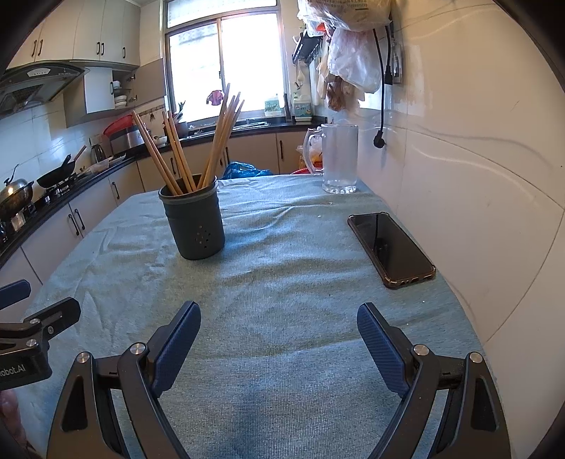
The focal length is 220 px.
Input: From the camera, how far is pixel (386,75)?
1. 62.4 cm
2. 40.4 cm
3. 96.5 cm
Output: 2. 40.4 cm
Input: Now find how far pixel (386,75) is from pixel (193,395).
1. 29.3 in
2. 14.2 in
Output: 1. 29.3 in
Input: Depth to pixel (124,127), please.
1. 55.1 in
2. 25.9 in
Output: 1. 55.1 in
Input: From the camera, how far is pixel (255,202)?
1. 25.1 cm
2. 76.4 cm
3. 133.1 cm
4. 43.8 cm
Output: 4. 43.8 cm
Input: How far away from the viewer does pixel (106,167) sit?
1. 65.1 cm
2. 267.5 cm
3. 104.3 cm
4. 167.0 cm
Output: 3. 104.3 cm
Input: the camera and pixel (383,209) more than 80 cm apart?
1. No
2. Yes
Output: 1. No
